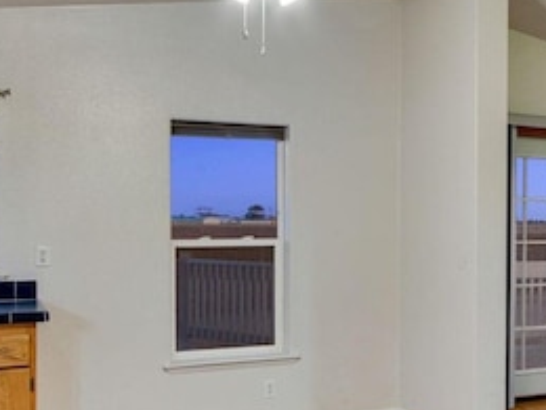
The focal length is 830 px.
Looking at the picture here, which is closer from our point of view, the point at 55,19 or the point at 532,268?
the point at 55,19

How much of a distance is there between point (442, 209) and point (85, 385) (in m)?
2.39

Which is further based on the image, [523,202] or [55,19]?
[523,202]

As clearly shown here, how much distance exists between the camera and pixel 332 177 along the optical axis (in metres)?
5.54

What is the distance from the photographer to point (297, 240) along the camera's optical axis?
544 centimetres

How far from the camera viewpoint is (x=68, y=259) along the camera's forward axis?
4906 mm

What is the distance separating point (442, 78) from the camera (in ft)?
16.9

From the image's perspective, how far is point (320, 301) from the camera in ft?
17.9

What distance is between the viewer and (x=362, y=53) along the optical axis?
5644mm

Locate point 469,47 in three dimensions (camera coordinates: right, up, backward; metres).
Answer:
(1.15, 0.91, -4.84)

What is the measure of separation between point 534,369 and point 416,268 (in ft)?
5.13

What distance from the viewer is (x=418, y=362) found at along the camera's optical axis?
5.34 metres

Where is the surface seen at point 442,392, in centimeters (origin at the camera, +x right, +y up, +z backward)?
(106, -118, -504)

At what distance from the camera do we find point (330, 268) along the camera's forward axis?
5.50 meters

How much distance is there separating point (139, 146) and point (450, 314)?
212 cm

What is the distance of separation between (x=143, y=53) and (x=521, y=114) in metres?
2.73

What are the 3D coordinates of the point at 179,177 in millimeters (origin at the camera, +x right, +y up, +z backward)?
(-564, 157, -5275)

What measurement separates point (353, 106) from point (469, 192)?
118cm

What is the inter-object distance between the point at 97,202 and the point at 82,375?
3.30ft

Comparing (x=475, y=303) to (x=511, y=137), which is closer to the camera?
(x=475, y=303)

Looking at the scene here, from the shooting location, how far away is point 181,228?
5.27m
